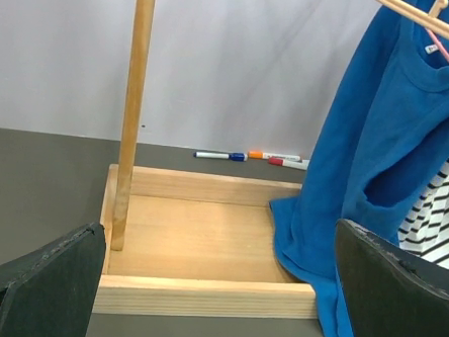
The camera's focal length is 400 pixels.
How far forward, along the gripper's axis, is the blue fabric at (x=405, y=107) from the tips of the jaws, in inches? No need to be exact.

9 inches

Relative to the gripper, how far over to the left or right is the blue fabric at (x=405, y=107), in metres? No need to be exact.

0.18 metres right

